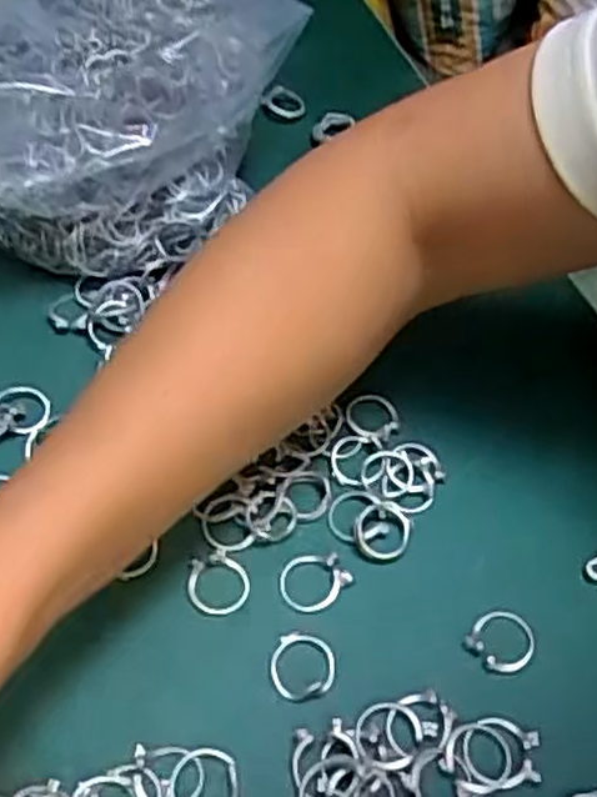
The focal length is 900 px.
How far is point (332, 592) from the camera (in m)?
0.33
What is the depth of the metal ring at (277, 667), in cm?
30.8
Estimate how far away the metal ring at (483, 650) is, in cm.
31.7
